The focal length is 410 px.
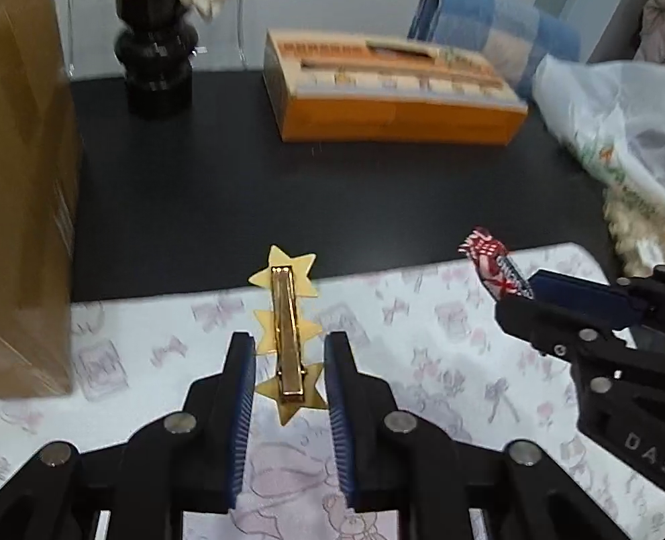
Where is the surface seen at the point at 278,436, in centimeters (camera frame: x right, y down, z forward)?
(-3.7, 12.0, 27.8)

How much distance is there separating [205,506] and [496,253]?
15.3cm

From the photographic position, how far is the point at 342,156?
1.447 ft

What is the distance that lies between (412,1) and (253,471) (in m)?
1.420

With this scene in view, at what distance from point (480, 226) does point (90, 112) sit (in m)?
0.467

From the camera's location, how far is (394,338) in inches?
13.44

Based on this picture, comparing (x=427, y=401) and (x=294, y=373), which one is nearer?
(x=294, y=373)

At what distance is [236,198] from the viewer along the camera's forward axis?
37.8 cm

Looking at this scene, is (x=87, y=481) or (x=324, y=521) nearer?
(x=87, y=481)

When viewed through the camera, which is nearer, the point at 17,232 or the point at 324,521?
the point at 17,232

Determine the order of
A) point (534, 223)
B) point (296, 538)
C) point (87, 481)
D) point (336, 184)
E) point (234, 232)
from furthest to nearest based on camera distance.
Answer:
point (534, 223) > point (336, 184) > point (234, 232) > point (296, 538) > point (87, 481)

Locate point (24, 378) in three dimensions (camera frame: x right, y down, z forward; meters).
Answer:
(-0.190, 0.073, 0.199)

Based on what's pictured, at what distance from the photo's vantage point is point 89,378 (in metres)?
0.260

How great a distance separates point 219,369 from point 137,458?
238 mm

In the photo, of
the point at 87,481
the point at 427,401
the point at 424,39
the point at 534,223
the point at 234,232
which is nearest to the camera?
the point at 87,481

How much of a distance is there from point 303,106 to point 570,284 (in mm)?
321

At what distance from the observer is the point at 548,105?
0.593 metres

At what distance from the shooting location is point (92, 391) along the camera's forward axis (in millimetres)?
256

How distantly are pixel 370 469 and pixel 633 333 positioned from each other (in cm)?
51.4

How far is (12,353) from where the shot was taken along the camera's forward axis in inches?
6.64

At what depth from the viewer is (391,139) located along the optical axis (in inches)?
18.78

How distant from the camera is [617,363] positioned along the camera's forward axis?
11.1cm

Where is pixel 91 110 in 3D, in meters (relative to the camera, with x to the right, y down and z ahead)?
(-0.279, -0.184, 0.395)
